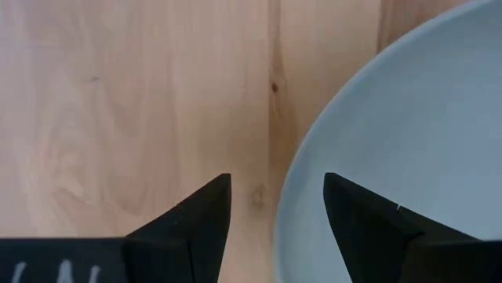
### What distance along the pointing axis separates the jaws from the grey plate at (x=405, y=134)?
about 1.8 cm

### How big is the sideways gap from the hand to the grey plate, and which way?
6.2 cm right

